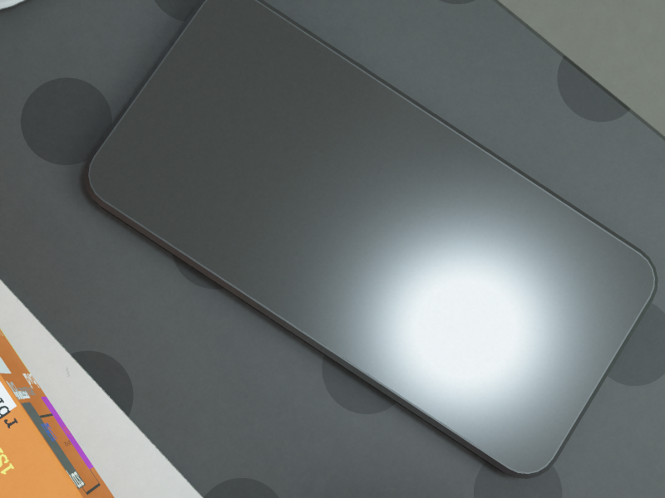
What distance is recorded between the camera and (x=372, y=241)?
0.306 metres

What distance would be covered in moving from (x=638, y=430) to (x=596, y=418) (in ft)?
0.044

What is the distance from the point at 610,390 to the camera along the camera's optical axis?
1.033ft

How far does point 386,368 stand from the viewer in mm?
302

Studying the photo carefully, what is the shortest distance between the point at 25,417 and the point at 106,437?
43 millimetres

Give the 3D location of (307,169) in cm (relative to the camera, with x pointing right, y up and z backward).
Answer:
(-0.7, 2.3, -30.7)

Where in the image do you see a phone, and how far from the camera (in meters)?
(374, 231), 0.307 meters

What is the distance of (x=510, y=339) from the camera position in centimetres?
30.6

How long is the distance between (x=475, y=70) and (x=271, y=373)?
0.111 metres

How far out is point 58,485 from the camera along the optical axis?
0.257 m

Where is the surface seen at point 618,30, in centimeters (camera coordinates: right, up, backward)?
(32.1, 24.6, -118.7)

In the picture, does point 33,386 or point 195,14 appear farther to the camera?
point 195,14

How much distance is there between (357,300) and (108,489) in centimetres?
8.8

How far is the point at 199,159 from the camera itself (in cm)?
30.5

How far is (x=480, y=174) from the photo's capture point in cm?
31.1

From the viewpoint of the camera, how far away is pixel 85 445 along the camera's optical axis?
0.298 metres

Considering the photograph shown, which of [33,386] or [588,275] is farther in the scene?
[588,275]
